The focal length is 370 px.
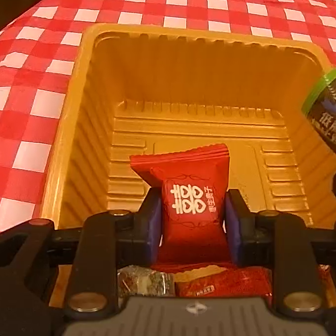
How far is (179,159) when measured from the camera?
161mm

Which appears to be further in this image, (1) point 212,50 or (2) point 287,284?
(1) point 212,50

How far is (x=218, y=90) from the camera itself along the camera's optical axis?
12.88 inches

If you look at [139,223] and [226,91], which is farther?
[226,91]

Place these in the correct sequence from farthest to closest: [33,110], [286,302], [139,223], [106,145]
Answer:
[33,110], [106,145], [139,223], [286,302]

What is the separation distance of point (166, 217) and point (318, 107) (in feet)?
0.344

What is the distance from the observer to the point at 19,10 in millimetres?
1735

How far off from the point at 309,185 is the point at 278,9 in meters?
0.298

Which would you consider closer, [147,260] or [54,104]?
[147,260]

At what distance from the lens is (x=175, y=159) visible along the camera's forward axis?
0.161 metres

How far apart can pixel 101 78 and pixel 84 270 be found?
9.24 inches

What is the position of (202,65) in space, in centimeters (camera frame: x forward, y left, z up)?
(31.1, -3.0, 8.9)

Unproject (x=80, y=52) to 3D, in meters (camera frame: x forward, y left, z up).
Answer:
(0.267, 0.069, 0.087)

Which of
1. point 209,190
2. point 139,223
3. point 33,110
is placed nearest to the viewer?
point 139,223

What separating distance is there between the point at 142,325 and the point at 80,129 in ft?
0.618

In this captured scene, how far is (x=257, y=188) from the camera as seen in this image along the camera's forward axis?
28.9 centimetres

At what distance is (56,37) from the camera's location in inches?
14.98

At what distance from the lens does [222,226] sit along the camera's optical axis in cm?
14.2

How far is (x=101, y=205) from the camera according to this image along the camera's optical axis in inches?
10.23

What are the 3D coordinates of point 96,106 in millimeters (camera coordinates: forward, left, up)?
(272, 54, 46)

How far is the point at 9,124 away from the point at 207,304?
0.932ft

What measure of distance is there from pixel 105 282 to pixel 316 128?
15.7cm

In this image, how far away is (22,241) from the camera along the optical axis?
0.094m
